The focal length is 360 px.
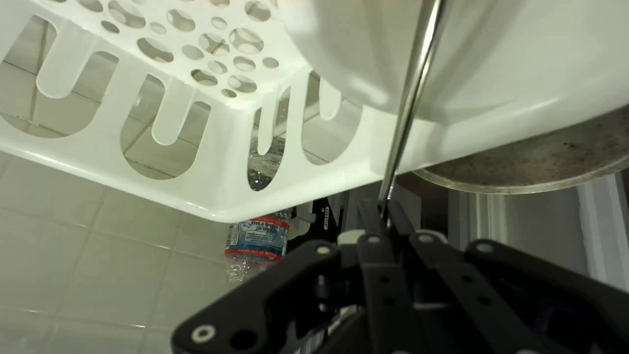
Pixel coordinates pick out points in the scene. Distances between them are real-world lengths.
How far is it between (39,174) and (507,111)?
55.8cm

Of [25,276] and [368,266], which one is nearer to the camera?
[368,266]

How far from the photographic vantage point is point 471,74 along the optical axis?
0.463 feet

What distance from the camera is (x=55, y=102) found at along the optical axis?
1.417 feet

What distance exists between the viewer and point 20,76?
38.9 cm

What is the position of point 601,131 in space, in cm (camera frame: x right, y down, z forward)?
(20.8, -3.6, 26.3)

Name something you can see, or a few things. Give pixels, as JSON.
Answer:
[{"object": "spoon", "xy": [412, 88]}]

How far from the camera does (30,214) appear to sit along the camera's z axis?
46.6 centimetres

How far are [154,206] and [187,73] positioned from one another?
0.322 metres

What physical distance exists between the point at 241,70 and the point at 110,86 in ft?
0.343

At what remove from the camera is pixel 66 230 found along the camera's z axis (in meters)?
0.488

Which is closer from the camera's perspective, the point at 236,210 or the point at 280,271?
the point at 280,271

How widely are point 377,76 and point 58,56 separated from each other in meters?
0.251

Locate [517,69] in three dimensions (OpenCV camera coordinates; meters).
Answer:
(0.076, -0.042, 0.136)

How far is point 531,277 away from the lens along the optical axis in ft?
0.344

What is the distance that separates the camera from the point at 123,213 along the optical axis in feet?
1.767

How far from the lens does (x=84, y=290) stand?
0.487 m

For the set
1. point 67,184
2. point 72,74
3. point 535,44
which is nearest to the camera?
point 535,44
